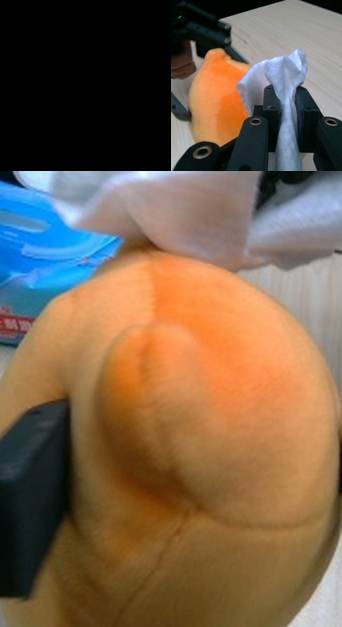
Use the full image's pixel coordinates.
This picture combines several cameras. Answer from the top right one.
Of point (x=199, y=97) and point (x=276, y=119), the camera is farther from point (x=199, y=97).
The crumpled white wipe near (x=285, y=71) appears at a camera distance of 9.6 centimetres.
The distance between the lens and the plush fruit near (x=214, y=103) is 10.8 centimetres.
